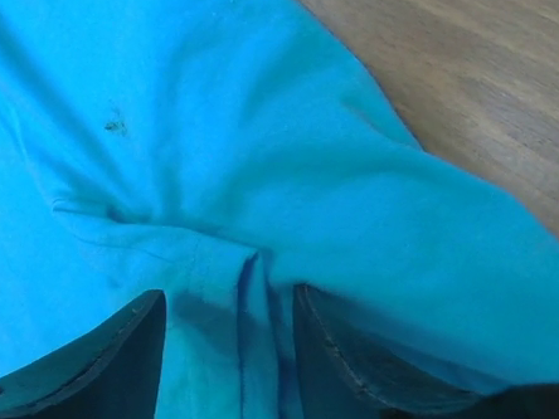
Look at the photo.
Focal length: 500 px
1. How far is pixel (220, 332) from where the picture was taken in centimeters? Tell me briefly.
Maybe 16 centimeters.
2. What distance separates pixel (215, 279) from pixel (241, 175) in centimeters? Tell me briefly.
I'd say 3 centimeters.
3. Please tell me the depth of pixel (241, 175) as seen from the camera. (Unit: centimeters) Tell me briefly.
I'd estimate 15 centimeters.
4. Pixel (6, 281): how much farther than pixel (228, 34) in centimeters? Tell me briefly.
About 5 centimeters further away.
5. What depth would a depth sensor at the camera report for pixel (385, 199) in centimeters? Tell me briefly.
About 14 centimeters from the camera.
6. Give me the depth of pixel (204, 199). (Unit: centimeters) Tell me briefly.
It's roughly 16 centimeters from the lens.
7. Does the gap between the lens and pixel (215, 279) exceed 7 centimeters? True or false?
true
